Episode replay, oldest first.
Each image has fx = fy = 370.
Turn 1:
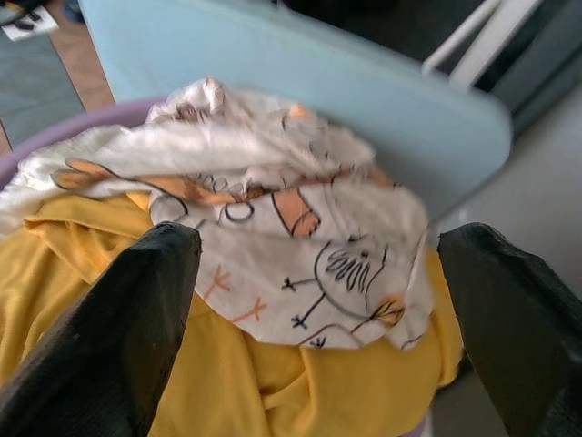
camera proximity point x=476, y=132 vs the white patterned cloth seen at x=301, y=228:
the white patterned cloth seen at x=301, y=228
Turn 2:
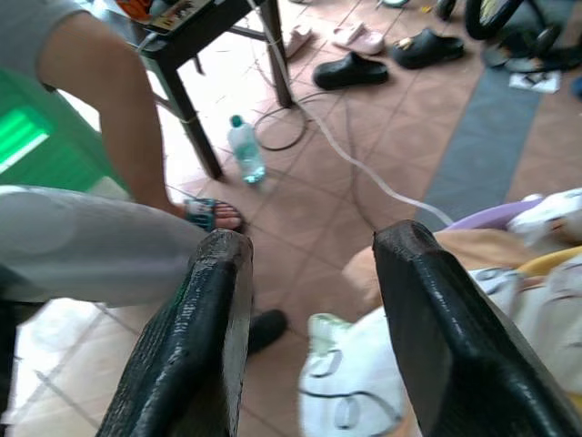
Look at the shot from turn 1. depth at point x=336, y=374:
6.3 in
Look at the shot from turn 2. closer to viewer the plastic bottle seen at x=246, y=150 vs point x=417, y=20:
the plastic bottle seen at x=246, y=150
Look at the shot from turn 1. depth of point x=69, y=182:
7.1 in
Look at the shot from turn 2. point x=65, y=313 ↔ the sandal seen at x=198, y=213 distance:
16.2 in
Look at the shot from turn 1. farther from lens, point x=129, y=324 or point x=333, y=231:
point x=333, y=231
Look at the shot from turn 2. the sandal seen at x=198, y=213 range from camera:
36.7 in
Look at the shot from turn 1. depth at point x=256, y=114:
10.1 in
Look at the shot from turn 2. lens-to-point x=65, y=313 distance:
36.0 in
